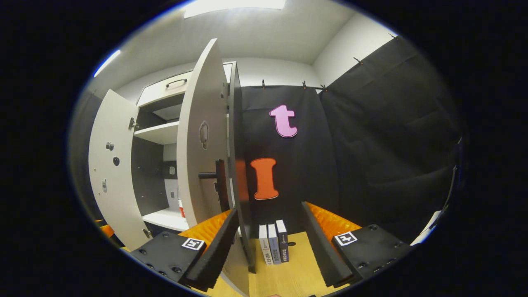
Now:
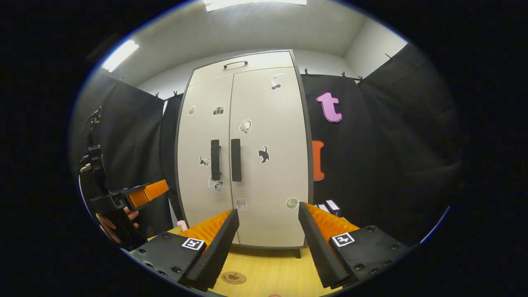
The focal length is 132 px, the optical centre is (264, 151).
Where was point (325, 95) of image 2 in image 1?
[279, 108]
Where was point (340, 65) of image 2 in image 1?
[305, 73]
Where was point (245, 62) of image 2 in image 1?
[184, 81]
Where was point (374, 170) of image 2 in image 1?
[335, 184]
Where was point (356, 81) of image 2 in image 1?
[317, 91]
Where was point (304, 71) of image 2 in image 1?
[261, 83]
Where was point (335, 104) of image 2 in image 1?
[290, 118]
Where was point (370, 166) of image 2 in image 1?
[330, 180]
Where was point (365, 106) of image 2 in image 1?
[325, 117]
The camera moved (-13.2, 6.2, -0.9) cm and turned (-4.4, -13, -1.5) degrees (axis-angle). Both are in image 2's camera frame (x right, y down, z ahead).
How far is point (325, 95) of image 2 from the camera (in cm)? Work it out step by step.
Same point in image 1: (279, 108)
Lens distortion: too large to triangulate
Depth ~ 80.6 cm
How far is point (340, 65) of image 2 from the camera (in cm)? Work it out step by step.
Same point in image 1: (305, 73)
Lens distortion: too large to triangulate
Depth ~ 104.5 cm
